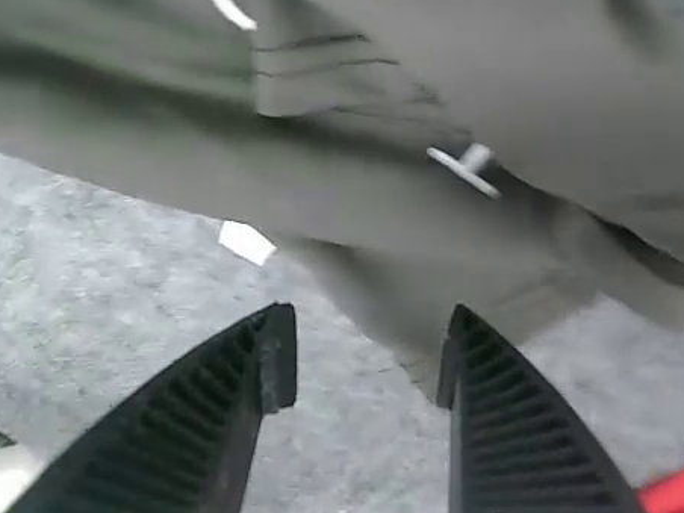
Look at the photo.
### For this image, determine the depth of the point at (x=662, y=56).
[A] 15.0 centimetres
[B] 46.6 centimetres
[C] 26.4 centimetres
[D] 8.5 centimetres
A

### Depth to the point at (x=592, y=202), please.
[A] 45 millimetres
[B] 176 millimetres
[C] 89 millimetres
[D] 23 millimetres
B

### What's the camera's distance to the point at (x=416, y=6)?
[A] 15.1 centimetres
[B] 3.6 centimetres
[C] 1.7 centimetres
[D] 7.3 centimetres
A

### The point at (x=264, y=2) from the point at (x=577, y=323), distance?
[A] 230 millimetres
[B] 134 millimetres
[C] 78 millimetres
B

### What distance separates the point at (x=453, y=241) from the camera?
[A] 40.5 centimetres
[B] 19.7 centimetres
B

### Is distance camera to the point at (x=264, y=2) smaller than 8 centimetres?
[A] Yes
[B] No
B

